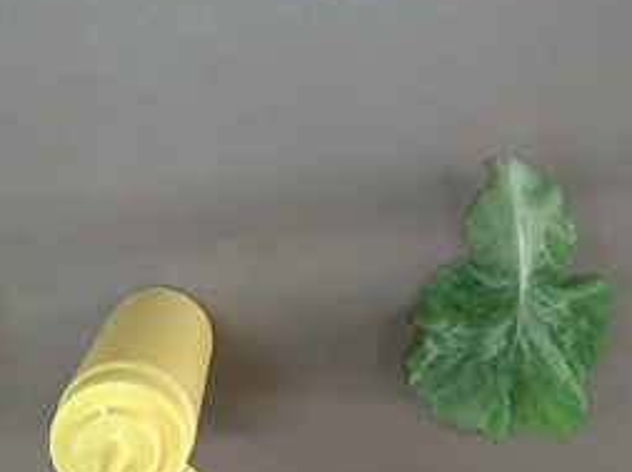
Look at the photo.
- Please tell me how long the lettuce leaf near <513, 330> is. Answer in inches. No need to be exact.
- approx. 6in
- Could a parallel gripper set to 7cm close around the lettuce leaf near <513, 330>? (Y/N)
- N
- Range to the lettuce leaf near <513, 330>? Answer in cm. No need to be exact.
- approx. 56cm
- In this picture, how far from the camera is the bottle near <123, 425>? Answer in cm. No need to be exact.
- approx. 42cm
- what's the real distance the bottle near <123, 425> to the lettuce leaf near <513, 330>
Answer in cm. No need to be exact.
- approx. 25cm
